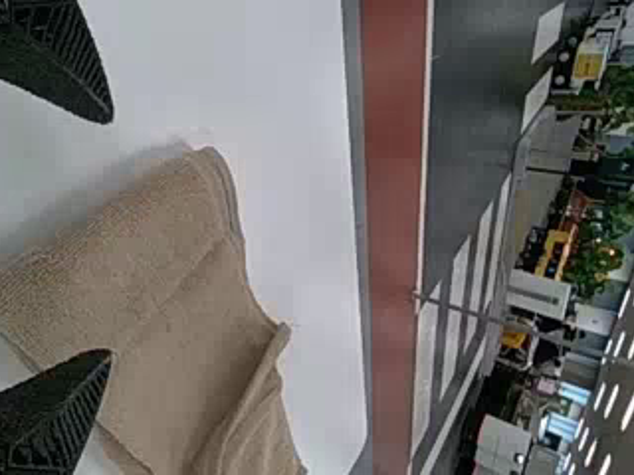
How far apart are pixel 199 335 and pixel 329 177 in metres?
0.249

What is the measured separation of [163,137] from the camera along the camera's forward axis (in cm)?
29.7

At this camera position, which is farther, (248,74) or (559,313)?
(559,313)

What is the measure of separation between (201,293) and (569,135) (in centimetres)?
949.7

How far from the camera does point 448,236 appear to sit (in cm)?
396.3

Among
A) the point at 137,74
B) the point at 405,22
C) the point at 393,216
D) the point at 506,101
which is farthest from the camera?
the point at 506,101

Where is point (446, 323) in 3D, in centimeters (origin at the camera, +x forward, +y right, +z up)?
(457.6, 133.9, -89.9)

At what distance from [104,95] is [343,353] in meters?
0.545

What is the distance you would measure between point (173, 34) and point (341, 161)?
267mm

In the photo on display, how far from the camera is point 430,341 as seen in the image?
13.760ft

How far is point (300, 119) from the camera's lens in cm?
42.8

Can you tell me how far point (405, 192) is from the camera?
2.923 m

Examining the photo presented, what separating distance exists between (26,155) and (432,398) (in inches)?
202.92

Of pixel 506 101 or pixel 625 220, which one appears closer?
pixel 506 101

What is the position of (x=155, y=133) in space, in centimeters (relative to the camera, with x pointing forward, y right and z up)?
(29.0, -11.3, 7.2)

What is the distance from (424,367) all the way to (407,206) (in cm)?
196.4

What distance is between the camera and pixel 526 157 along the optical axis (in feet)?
19.962

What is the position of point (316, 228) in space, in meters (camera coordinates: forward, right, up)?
(0.501, -0.002, 0.010)

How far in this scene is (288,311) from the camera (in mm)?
488

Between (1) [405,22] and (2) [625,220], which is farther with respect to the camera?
(2) [625,220]

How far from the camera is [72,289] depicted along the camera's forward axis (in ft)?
0.768

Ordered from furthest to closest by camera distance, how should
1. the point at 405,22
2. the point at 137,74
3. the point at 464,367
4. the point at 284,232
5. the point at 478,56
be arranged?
the point at 464,367, the point at 478,56, the point at 405,22, the point at 284,232, the point at 137,74

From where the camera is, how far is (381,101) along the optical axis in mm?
2340
